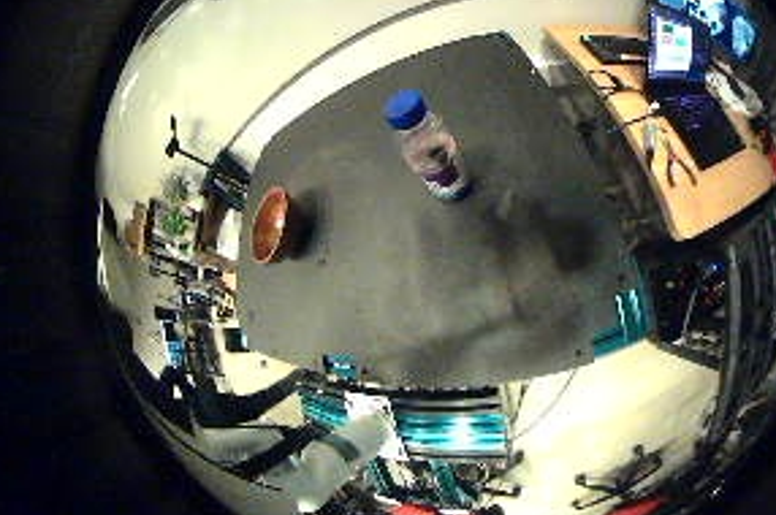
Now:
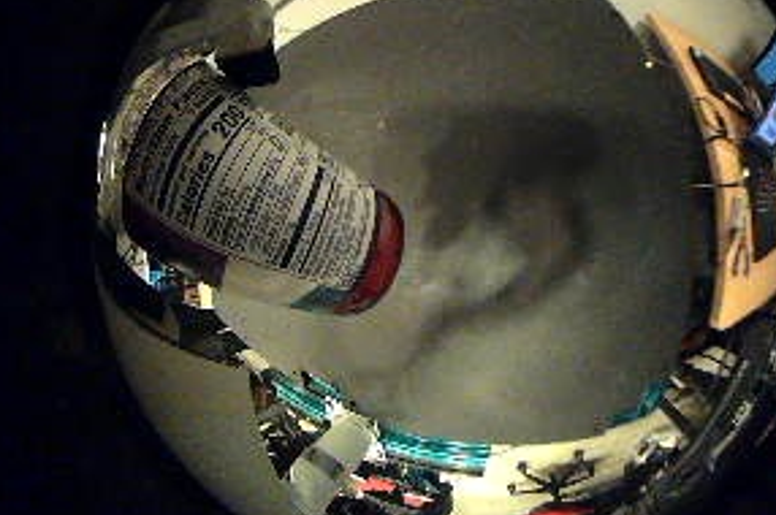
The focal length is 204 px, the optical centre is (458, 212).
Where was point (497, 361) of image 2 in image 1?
[456, 284]
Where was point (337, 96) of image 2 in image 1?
[335, 151]
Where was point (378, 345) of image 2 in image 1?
[377, 298]
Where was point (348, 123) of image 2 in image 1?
[345, 166]
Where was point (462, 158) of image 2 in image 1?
hidden
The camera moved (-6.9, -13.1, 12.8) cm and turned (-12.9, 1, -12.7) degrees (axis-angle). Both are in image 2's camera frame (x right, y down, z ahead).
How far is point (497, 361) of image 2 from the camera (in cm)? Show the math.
Same point in image 1: (456, 284)
Lens distortion: too large to triangulate
Depth: about 19.6 cm
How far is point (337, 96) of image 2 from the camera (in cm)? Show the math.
Same point in image 1: (335, 151)
Lens distortion: too large to triangulate
Depth: about 30.9 cm
